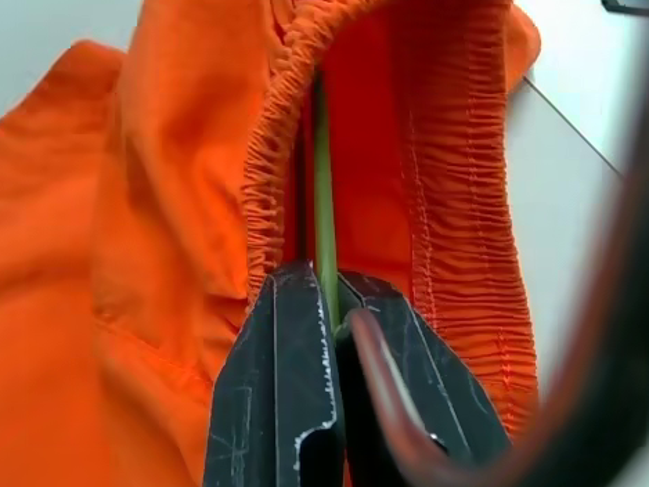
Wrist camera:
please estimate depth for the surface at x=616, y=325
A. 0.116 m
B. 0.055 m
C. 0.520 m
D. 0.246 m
B
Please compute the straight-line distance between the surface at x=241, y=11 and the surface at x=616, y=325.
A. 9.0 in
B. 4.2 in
B
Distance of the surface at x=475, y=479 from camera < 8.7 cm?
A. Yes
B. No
A
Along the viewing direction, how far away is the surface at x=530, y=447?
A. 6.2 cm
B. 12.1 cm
A
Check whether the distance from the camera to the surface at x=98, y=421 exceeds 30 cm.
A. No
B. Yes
A
